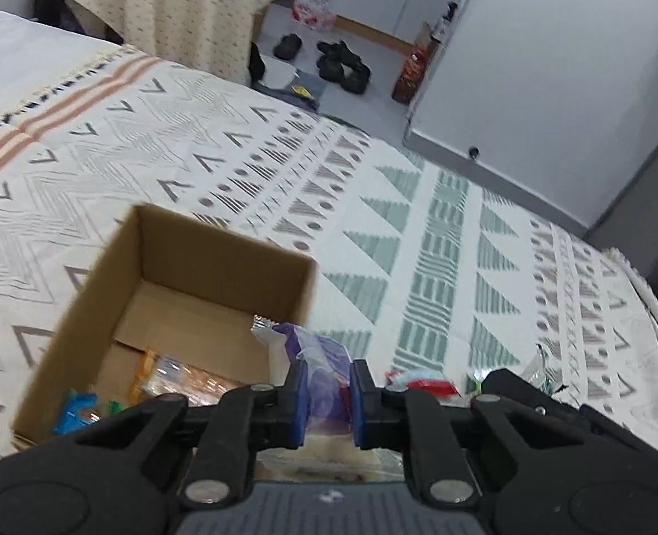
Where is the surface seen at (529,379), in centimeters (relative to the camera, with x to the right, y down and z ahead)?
(23.2, 13.0, 43.0)

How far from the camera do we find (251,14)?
842 mm

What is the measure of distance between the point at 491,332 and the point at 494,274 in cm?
10.5

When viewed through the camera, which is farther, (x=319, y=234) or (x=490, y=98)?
(x=490, y=98)

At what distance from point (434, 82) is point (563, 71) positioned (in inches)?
20.17

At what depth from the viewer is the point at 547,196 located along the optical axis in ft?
5.235

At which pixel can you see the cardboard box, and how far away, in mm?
(166, 311), 346 mm

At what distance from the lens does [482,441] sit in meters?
0.083

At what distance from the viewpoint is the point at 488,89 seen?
1403 millimetres

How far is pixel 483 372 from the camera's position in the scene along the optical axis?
15.60 inches

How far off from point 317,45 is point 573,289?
1.965 metres

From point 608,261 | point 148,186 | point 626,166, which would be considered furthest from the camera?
point 626,166

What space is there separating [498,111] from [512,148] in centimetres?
16.8

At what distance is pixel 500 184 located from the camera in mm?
1589

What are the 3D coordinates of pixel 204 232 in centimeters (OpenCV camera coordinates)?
(-9.5, -2.6, 30.7)

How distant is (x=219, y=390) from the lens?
0.297m

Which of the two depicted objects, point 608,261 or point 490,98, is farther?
point 490,98

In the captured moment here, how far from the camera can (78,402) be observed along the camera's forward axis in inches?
9.61
